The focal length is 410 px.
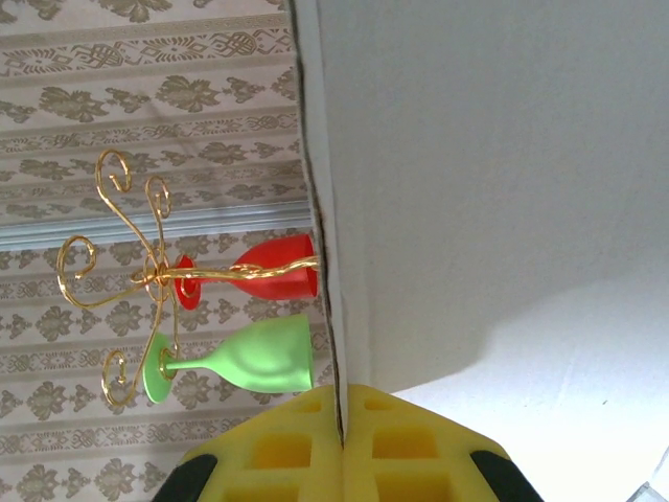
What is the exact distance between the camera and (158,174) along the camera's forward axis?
25.55 inches

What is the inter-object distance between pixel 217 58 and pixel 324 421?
432 millimetres

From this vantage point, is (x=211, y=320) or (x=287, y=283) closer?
(x=287, y=283)

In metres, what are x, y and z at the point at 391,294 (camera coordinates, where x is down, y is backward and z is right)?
(0.012, -0.116, 0.015)

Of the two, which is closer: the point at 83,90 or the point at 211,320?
the point at 83,90

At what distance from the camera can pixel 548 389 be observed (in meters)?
0.145

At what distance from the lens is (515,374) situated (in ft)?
0.459

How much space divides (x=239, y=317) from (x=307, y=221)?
0.745 ft

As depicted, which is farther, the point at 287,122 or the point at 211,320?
the point at 211,320

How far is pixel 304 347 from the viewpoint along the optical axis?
41.2 centimetres

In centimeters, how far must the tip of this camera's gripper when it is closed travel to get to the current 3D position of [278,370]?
33.4

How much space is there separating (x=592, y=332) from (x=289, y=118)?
0.469m

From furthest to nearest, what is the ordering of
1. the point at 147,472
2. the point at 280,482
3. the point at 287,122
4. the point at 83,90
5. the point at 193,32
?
the point at 147,472
the point at 287,122
the point at 83,90
the point at 193,32
the point at 280,482

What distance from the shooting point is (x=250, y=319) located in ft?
2.553

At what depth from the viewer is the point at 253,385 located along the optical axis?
425 millimetres

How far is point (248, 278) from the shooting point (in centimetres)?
44.5

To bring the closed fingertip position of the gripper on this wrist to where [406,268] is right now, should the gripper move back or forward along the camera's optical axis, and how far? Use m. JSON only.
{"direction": "forward", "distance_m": 0.021}

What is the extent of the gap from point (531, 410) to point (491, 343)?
39 millimetres

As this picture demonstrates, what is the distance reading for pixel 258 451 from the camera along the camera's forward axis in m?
0.069

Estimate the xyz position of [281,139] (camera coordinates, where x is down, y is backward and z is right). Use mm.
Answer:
(-158, -582, -80)

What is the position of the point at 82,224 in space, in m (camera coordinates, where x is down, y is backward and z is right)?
(-0.052, -0.799, -0.505)

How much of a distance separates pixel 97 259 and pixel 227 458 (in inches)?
34.81

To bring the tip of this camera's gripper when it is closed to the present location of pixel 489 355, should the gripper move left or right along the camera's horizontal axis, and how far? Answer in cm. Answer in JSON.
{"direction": "right", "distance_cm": 4.9}

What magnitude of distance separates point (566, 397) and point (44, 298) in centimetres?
92.7

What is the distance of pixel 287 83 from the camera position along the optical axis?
46.7 centimetres

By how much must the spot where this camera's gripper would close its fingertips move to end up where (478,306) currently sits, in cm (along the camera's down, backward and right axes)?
(-1.8, -3.1, 4.2)

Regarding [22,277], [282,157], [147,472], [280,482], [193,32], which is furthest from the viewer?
[22,277]
